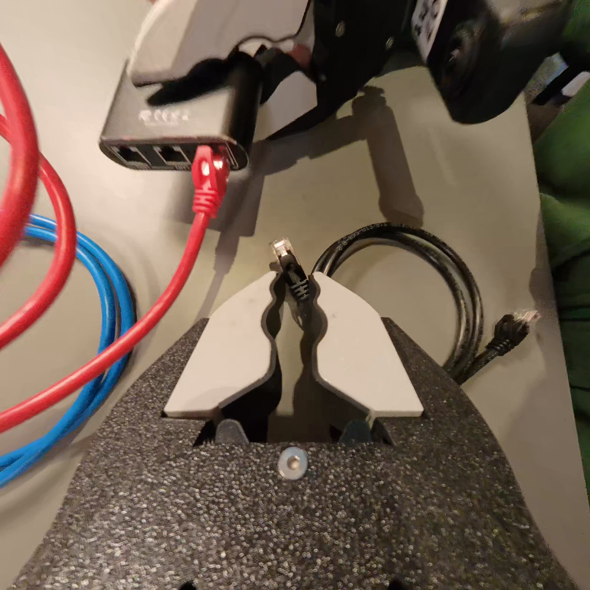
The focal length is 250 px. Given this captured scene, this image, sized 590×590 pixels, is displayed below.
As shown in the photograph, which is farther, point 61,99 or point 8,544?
point 61,99

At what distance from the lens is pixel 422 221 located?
191 millimetres

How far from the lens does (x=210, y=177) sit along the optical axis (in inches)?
4.33

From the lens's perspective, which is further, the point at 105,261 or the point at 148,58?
the point at 105,261

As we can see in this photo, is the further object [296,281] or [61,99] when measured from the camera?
[61,99]

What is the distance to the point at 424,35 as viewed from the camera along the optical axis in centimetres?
13.3

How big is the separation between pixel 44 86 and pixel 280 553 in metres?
0.282

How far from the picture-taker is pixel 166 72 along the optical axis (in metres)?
0.108

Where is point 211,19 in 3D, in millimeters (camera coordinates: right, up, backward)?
(-35, 114, -102)

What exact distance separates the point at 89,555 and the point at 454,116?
0.191 metres

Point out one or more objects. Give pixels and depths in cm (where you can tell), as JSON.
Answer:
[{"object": "black cord", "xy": [447, 271]}, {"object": "switch", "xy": [178, 115], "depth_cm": 11.2}]

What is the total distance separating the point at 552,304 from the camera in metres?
0.191

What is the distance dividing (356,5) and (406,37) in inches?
1.85

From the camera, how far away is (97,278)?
5.37 inches

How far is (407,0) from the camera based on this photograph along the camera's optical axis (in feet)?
0.434

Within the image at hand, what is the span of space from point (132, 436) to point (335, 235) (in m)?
0.156

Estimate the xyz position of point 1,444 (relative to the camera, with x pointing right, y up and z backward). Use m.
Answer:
(-0.143, -0.073, -0.120)

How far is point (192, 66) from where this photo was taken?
112 mm
